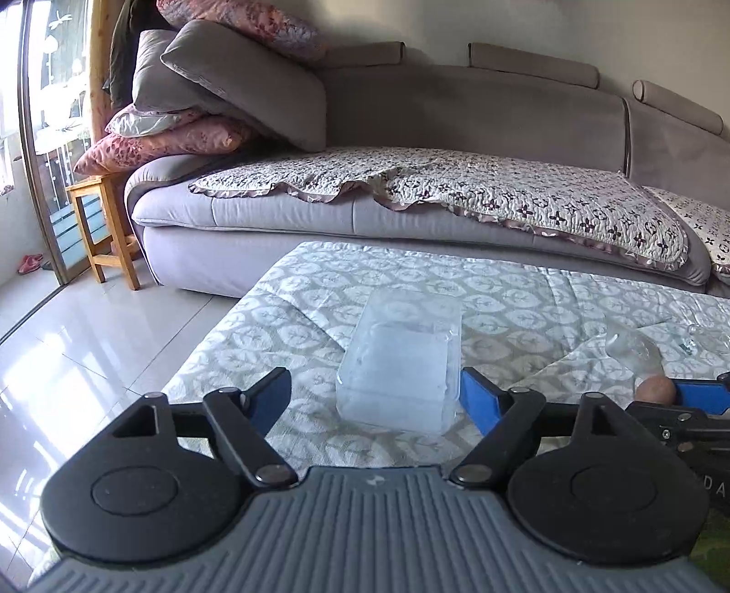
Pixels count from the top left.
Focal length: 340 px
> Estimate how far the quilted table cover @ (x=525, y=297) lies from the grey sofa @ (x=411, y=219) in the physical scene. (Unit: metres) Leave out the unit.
0.358
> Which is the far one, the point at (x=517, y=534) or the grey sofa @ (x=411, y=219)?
grey sofa @ (x=411, y=219)
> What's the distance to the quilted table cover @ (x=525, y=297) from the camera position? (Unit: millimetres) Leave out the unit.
236
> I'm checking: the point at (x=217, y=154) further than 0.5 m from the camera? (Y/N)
Y
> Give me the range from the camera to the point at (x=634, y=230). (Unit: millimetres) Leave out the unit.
501
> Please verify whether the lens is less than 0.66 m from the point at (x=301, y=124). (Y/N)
N
